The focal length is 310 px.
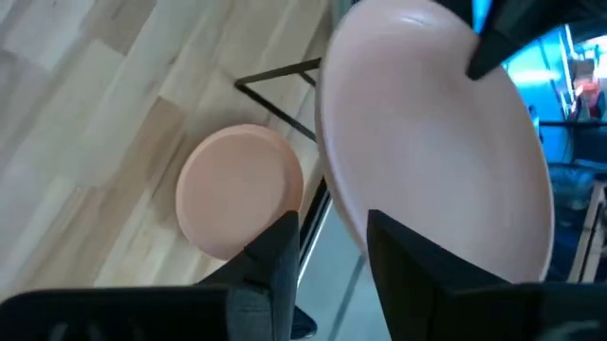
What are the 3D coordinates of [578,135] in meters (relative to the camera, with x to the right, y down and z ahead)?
(3.452, -0.452, 3.920)

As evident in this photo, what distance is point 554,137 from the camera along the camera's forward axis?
3.878 meters

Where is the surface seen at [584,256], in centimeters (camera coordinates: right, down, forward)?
(200.5, 62.3, 222.3)

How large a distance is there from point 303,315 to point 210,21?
46.6 centimetres

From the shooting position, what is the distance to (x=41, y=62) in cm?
28.0

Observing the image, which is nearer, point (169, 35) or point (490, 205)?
point (490, 205)

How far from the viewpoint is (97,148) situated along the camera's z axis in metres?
0.316

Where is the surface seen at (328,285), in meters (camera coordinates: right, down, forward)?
(0.110, 0.671, 1.797)

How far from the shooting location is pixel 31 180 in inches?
11.32

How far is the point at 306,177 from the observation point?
0.497 meters

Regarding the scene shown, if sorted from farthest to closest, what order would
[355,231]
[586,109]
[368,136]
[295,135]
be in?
[586,109], [295,135], [368,136], [355,231]

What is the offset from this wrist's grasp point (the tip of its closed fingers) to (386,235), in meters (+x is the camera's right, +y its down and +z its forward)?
(0.011, -0.001, -0.023)

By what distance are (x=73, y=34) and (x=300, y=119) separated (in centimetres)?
28.4

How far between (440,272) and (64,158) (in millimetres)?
360

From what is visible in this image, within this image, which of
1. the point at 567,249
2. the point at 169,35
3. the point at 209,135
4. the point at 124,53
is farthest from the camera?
the point at 567,249

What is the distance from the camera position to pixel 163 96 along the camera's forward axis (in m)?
0.348

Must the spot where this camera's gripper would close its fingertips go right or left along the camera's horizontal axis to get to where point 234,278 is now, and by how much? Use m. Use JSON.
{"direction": "left", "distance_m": 0.025}

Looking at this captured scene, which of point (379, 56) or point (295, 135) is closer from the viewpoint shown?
point (379, 56)

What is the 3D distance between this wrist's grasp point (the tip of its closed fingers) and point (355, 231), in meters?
0.027

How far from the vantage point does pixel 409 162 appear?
0.623 feet

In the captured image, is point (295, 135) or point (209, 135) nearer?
point (209, 135)

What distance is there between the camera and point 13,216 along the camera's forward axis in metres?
0.283

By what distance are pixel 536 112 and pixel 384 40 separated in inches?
172.91

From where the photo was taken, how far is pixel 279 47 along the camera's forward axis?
43.3 cm

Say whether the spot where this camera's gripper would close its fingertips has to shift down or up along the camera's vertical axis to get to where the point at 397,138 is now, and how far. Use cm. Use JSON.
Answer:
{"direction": "up", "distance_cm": 3.9}

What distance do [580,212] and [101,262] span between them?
316.7 centimetres

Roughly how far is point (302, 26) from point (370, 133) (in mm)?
336
